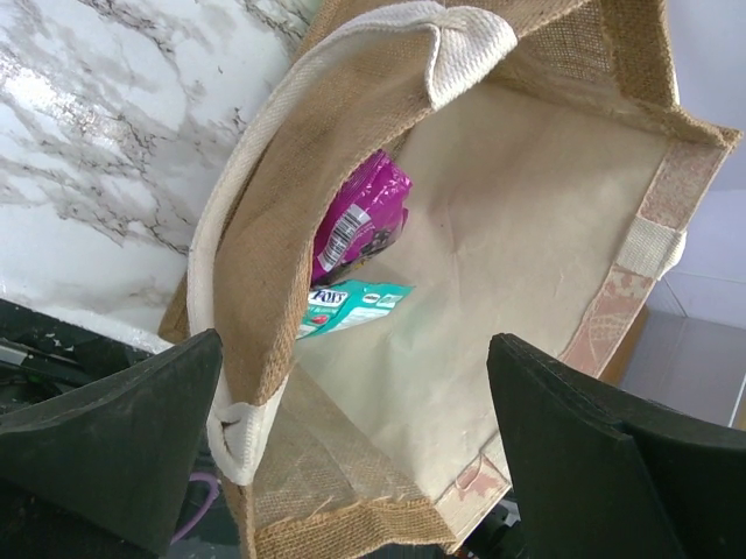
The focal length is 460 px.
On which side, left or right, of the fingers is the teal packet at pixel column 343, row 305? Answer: left
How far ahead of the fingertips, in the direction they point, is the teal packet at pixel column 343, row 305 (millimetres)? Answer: ~134 mm
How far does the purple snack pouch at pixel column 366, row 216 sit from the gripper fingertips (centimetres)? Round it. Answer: ~17 cm
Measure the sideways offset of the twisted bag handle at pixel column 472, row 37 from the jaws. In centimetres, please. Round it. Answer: 4 cm right
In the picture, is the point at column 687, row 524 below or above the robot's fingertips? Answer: below
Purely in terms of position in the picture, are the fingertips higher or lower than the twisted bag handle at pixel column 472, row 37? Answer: lower
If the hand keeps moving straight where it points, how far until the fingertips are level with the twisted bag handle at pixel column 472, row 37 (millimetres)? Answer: ~82 mm
